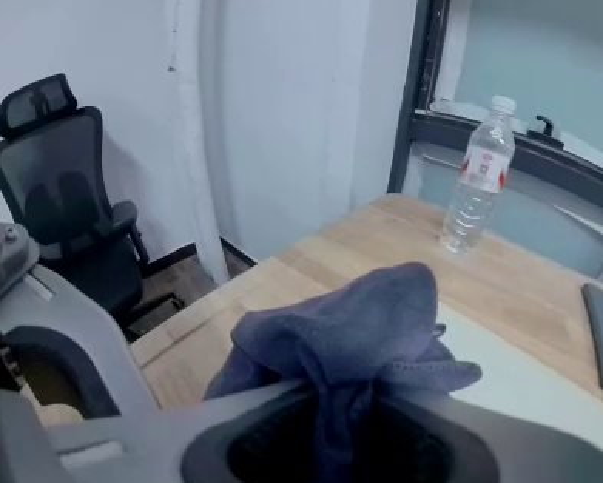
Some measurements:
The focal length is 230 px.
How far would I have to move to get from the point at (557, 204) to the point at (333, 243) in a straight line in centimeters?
77.1
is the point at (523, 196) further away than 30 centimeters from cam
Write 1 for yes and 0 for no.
1
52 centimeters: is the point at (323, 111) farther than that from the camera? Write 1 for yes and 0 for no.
1
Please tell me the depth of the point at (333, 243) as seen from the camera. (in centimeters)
33.9
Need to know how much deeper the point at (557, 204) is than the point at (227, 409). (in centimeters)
40.8
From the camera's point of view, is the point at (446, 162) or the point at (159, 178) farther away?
point at (159, 178)
